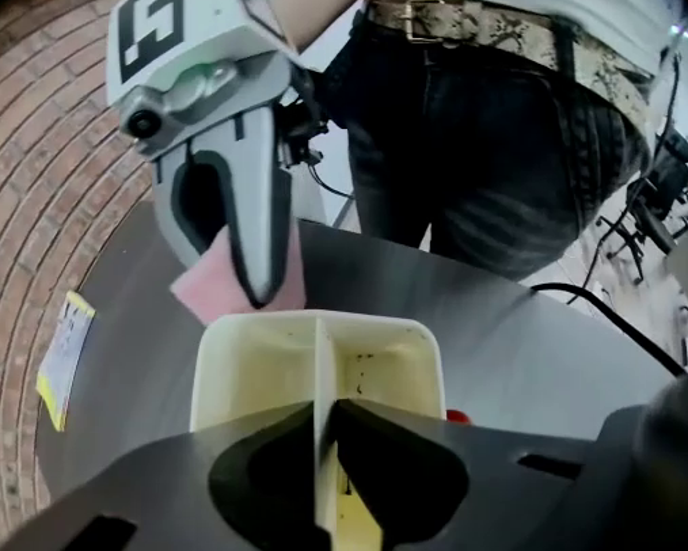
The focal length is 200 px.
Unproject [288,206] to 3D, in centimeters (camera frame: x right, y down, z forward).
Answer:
(-3.0, -3.8, 11.0)

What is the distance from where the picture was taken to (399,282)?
0.20 m

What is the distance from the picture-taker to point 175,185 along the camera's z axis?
0.299 feet

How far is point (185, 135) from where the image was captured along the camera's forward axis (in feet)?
0.27

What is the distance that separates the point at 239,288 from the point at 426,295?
160 millimetres

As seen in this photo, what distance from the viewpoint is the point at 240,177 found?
0.09 m

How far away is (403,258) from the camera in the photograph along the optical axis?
210 mm

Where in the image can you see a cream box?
(250, 368)

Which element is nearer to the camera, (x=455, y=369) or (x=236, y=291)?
(x=236, y=291)

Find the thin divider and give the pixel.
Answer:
(322,357)

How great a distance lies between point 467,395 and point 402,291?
0.11 metres

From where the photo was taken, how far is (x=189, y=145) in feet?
0.29

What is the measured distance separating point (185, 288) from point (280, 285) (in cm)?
5.0

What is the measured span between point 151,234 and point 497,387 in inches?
21.53

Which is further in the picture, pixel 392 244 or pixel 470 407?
pixel 392 244

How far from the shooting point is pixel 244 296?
0.10 metres

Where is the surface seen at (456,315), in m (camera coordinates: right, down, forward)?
(0.104, 0.035, 0.175)

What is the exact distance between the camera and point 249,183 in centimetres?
8.9
